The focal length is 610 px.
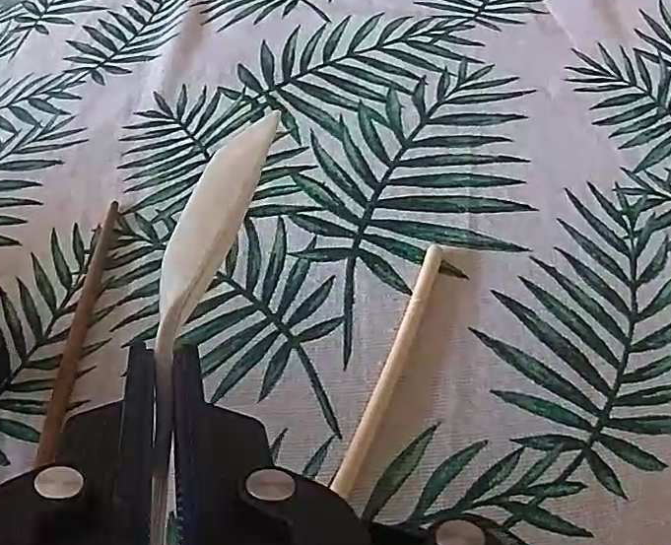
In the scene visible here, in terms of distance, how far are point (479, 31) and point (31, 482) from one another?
0.27m

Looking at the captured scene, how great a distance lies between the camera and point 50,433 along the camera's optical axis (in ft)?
0.58

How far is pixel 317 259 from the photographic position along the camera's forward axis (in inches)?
8.18

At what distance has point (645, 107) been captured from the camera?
9.02 inches

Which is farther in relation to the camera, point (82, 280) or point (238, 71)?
point (238, 71)

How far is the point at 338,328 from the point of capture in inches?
7.54

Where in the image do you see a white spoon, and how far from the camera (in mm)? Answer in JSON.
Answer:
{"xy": [201, 240], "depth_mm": 128}

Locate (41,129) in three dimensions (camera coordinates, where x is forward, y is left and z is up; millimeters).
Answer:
(273, 146, 72)

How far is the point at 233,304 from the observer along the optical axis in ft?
0.66

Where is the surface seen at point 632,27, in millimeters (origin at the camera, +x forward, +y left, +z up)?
(261, -156, 113)

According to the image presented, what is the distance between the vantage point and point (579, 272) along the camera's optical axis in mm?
192

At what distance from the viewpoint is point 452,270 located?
0.20m

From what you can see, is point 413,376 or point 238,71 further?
point 238,71

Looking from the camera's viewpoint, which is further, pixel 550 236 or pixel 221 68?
pixel 221 68

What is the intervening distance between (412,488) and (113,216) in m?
0.15

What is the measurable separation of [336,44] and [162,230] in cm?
12.7

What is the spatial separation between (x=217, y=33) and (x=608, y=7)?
8.30 inches

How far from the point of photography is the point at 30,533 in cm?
6.5
